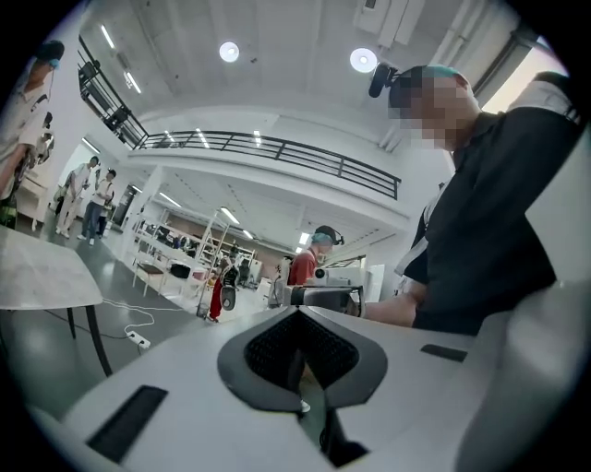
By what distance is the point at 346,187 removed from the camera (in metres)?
2.166

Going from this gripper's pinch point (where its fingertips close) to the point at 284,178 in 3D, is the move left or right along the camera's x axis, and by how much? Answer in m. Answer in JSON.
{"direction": "left", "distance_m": 0.191}

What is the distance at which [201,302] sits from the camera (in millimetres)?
2546

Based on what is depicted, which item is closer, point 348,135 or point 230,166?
point 230,166

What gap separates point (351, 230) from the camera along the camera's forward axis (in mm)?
3624

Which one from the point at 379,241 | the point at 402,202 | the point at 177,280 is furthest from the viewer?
the point at 379,241

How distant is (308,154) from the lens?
8.532 ft

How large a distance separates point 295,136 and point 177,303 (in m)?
4.203

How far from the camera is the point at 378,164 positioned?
2.767 metres

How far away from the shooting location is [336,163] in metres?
2.611

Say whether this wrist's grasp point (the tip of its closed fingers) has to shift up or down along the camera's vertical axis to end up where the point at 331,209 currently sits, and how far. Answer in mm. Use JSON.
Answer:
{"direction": "up", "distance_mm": 530}

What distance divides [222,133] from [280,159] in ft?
5.820

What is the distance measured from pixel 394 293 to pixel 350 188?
180.2 centimetres

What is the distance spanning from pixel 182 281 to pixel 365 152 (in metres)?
4.727

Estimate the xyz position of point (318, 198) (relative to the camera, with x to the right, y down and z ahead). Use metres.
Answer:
(0.358, -0.607, 2.189)

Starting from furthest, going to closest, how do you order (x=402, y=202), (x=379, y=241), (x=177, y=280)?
(x=379, y=241) > (x=402, y=202) > (x=177, y=280)

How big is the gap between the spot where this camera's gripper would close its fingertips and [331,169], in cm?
291.6

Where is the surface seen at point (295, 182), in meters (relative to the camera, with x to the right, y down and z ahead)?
(0.002, -0.904, 2.234)

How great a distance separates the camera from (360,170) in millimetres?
2608

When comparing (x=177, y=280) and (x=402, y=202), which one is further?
(x=402, y=202)

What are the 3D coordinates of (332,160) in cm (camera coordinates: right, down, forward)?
(75.1, -153.6, 259.1)

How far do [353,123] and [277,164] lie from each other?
2.418m

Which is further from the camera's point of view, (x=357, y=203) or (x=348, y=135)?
(x=348, y=135)

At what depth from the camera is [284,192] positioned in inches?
90.64

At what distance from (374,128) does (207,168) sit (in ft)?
12.930

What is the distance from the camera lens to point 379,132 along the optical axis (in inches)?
107.91

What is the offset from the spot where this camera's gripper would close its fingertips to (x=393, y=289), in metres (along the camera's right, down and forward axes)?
(1.500, 0.776, 1.712)
